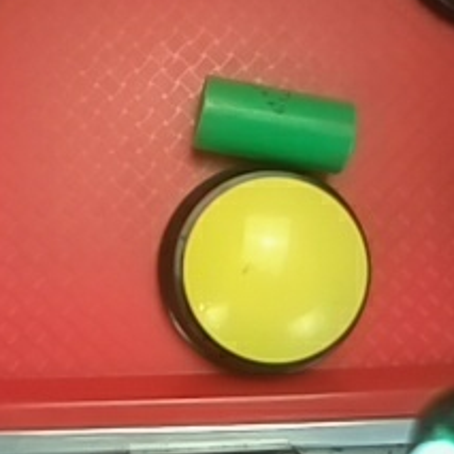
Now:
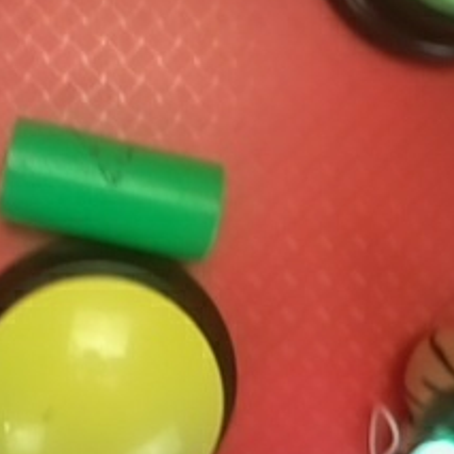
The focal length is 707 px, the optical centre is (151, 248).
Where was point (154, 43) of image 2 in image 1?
[292, 28]
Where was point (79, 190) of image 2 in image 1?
[255, 120]
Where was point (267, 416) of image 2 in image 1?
[393, 298]
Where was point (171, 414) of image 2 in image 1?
[330, 273]
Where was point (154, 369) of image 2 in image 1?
[317, 241]
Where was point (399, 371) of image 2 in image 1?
out of view
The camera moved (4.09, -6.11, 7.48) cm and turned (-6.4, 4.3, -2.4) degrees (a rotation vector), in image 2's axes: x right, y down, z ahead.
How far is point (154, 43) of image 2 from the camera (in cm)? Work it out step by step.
Same point in image 1: (292, 28)
Lens distortion: small
With the camera's turn undone = (292, 28) rotated by (6.4, -4.3, 2.4) degrees = (253, -53)
Shift in x = 253 − 154 = 99 px
Pixels from centre = 253 − 151 = 102 px
Depth = (focal length × move right − pixels from centre × move ahead) ÷ shift = (707 × 4.09 − 102 × 7.48) ÷ 99 = (2891.63 − 762.96) ÷ 99 = 2128.67 ÷ 99 = 21.5 cm
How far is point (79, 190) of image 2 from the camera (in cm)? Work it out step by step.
Same point in image 1: (255, 120)
Lens distortion: small
With the camera's turn undone = (255, 120) rotated by (6.4, -4.3, 2.4) degrees = (210, 41)
Shift in y = 41 − 190 = -149 px
Pixels from centre = 41 − 248 = -207 px
Depth = (focal length × move down − pixels from centre × move ahead) ÷ shift = (707 × (-6.11) − (-207) × 7.48) ÷ (-149) = (-4319.77 − (-1548.36)) ÷ (-149) = -2771.41 ÷ (-149) = 18.6 cm
